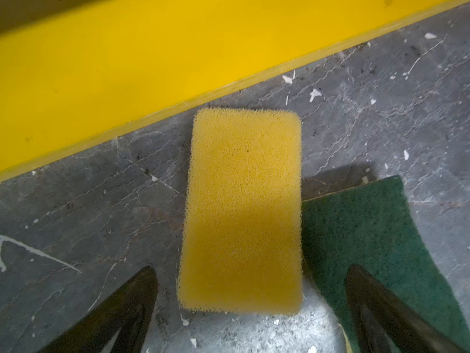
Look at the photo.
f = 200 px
To get the yellow sponge to the yellow block at column 72, row 78, which way does it have to go in the frame: down or up?
up

In the camera view, which way is the yellow sponge from the yellow block at column 72, row 78: left or right?
right

Is the yellow sponge slimmer than 0.05 metres? Return a boolean.
false

